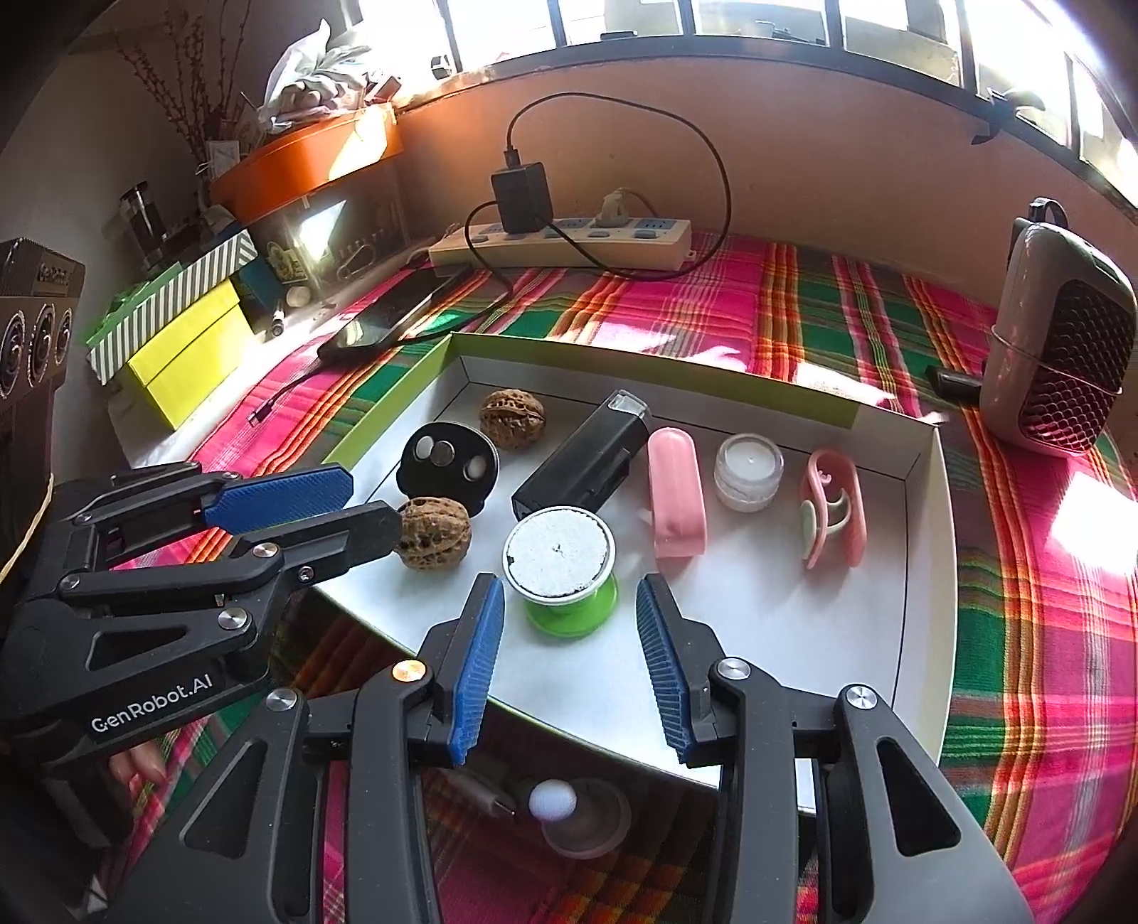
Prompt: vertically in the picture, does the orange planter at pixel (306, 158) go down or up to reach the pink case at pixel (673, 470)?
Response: Down.

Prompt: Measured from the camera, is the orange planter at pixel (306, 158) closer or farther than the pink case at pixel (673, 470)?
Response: Farther.

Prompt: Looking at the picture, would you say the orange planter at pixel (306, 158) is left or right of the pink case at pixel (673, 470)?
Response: Left.

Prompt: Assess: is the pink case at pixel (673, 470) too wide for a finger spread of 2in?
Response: No.

